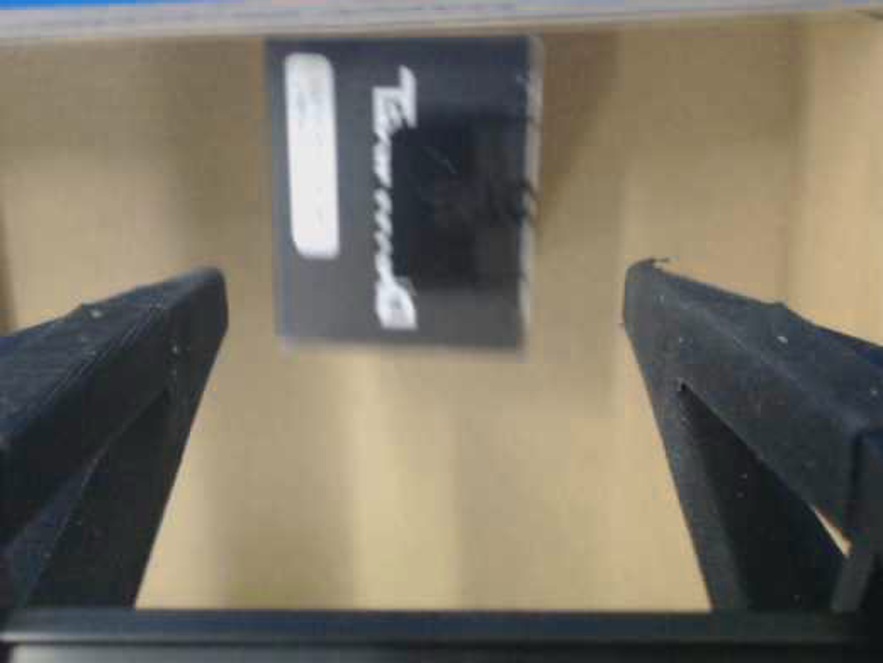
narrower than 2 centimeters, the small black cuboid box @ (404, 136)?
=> No
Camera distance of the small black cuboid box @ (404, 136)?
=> 19.3 centimeters
